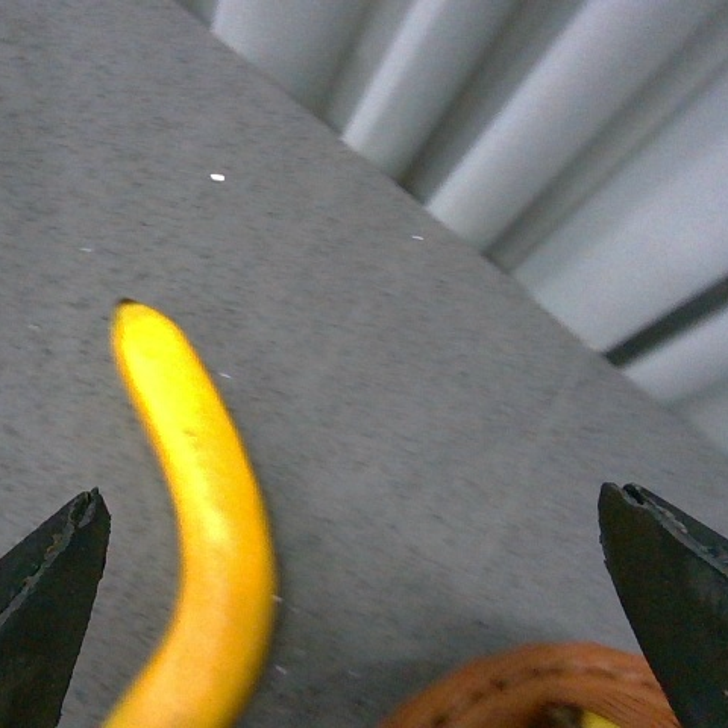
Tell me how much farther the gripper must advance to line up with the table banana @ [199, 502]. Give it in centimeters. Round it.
I'd say 10 centimeters.

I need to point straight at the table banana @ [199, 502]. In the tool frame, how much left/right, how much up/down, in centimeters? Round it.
You'd move 4 centimeters to the left and 9 centimeters down.

